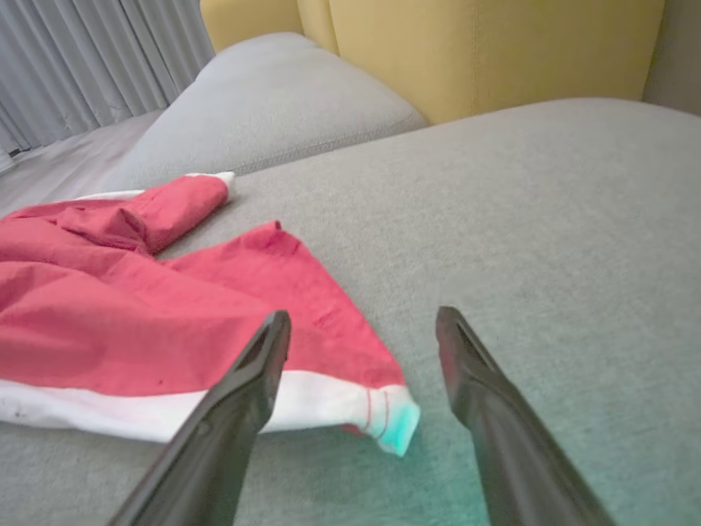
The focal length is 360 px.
(1) Compare the point at [636, 248] with the point at [438, 74]: which one is closer to the camera?
Solution: the point at [636, 248]
(2) Compare the point at [115, 338] with the point at [398, 138]: which one is closer to the camera?
Solution: the point at [115, 338]
(3) How far does the camera sit from the point at [409, 162]?
Solution: about 12.1 inches
(4) Is the point at [63, 419] more distant from the camera than 3.3 inches? (Y/N)
Solution: Y
(5) How far into the scene is the point at [695, 377], counting from the camera?
Solution: about 4.8 inches
(6) I'd like to know the distance between the point at [695, 377] and the point at [636, 248].
Solution: about 2.9 inches
